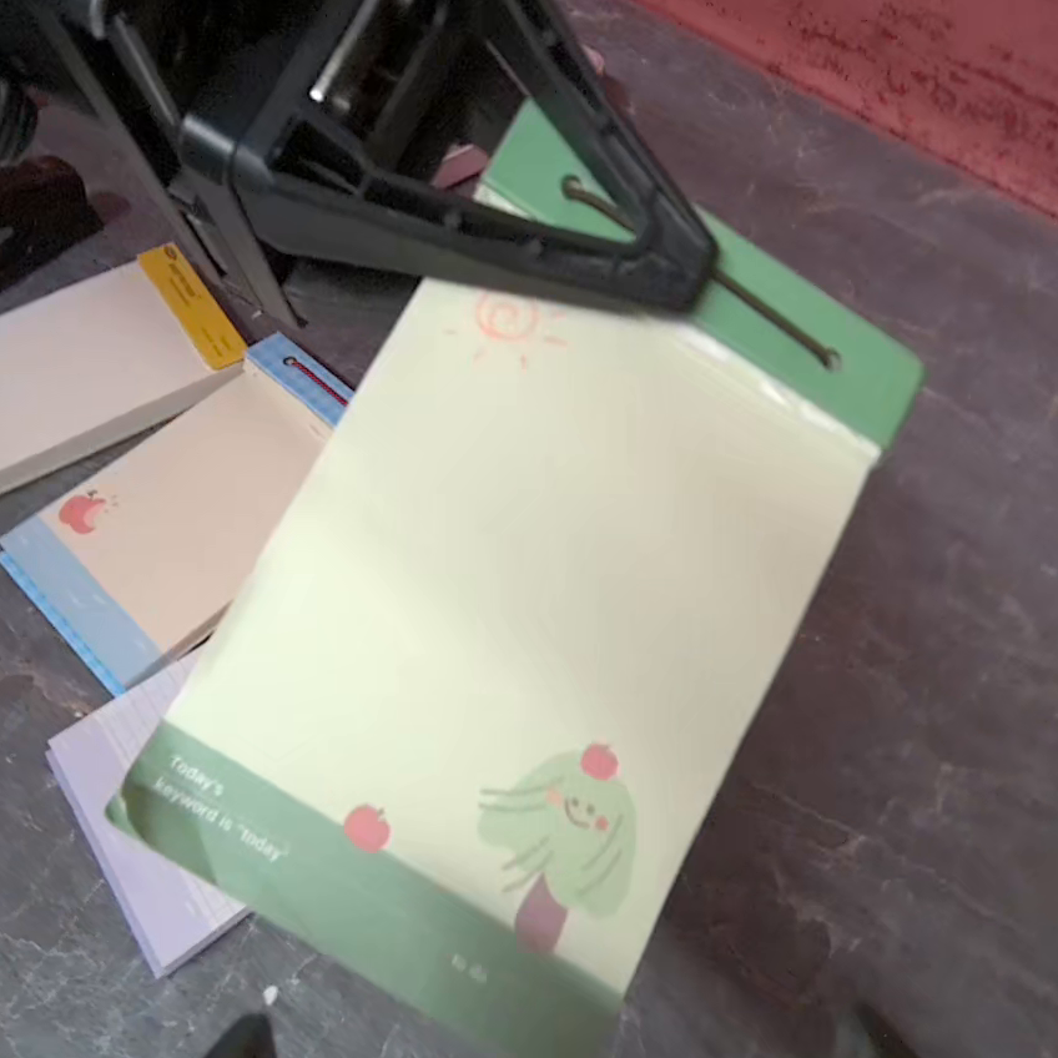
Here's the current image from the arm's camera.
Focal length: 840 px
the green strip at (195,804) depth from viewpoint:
13.7 cm
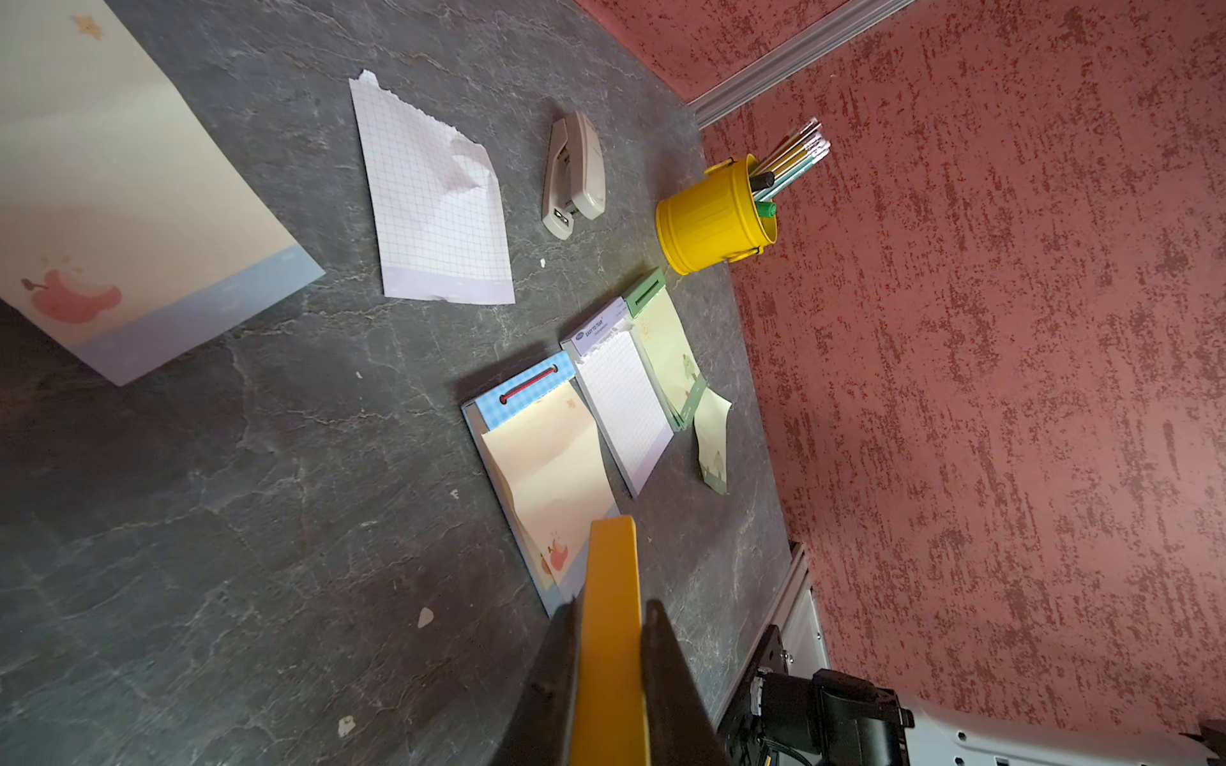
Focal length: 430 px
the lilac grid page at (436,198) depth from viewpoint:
26.7 cm
